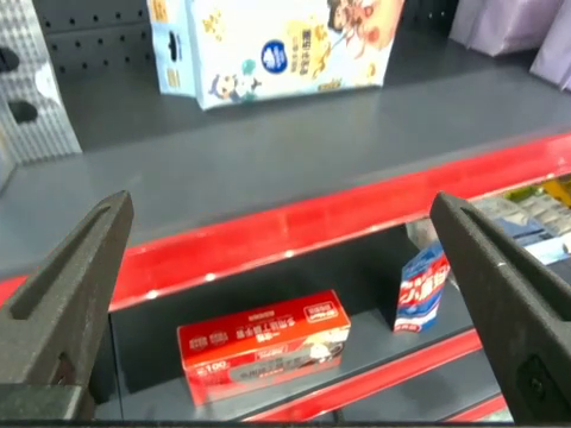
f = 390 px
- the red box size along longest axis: 236mm.
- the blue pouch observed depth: 619mm.
